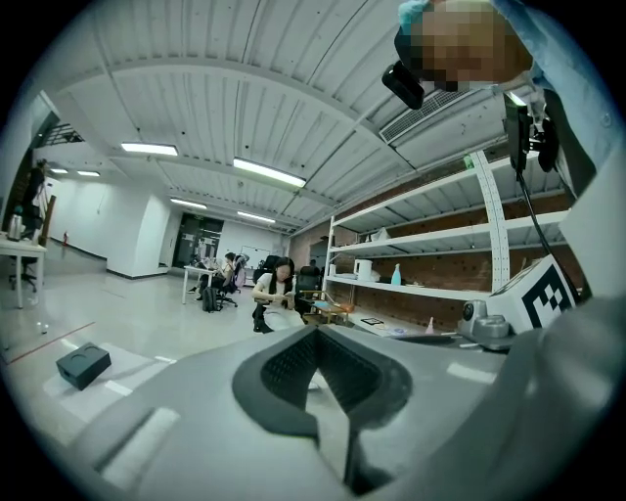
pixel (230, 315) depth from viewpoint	2.3 m.
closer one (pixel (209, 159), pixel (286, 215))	Pixel (209, 159).
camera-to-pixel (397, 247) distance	1.4 m.
